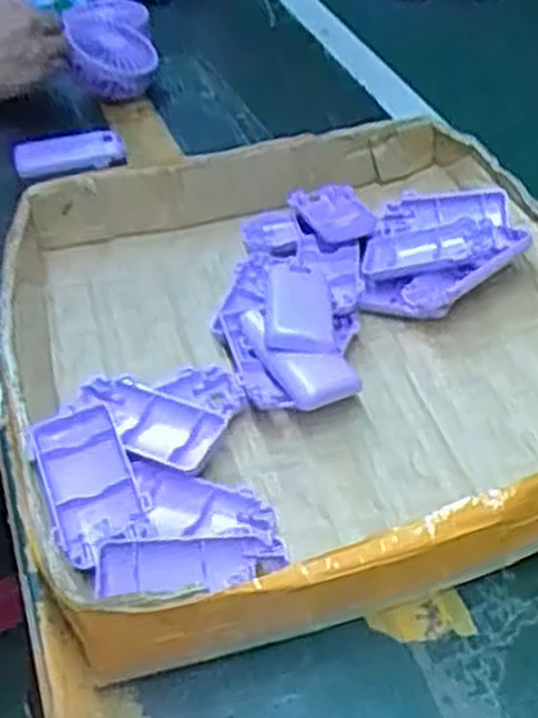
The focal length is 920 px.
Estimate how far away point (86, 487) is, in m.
0.49
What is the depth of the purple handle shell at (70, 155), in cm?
83.2
